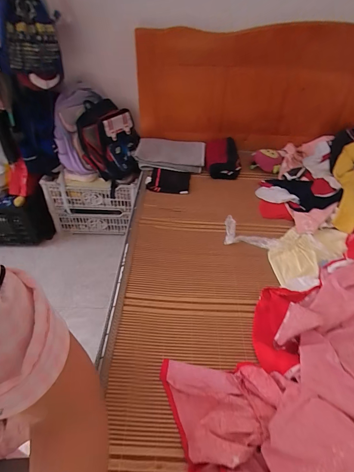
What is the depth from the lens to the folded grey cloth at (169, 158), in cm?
149.4
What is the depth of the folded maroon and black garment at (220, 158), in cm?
146.9
